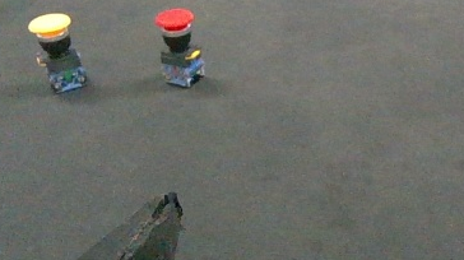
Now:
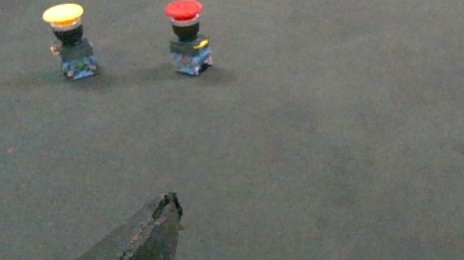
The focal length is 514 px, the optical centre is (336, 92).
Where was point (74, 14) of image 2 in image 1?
[61, 24]
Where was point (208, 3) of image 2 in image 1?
[201, 11]
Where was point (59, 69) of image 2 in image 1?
[46, 81]
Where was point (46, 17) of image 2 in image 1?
[32, 27]
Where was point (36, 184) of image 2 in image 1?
[18, 204]
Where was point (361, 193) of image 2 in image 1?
[358, 213]
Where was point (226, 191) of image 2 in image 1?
[217, 212]
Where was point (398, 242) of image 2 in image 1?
out of view
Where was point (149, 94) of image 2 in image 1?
[139, 107]
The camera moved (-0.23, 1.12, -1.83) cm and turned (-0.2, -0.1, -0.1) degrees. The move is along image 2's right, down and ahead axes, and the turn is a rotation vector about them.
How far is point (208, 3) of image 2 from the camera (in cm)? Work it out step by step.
In image 1: (201, 11)
Lens distortion: small
Without the rotation = (201, 11) rotated by (0.2, 0.1, 0.1) degrees = (202, 9)
Disparity in x = 202 - 208 = -6 px, too small to triangulate
Depth by eye: about 78.2 cm
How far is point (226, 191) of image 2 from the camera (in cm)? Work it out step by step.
In image 1: (217, 212)
Lens distortion: small
Without the rotation = (217, 212) rotated by (0.2, 0.1, 0.1) degrees = (218, 210)
Disparity in y = 210 - 191 = 19 px
Pixels from centre = 210 - 92 = 118 px
Depth = (focal length * move down - pixels from centre * move ahead) / disparity = (514 * 1.12 - 118 * (-1.83)) / 19 = (575.68 - (-215.94)) / 19 = 791.62 / 19 = 41.7 cm
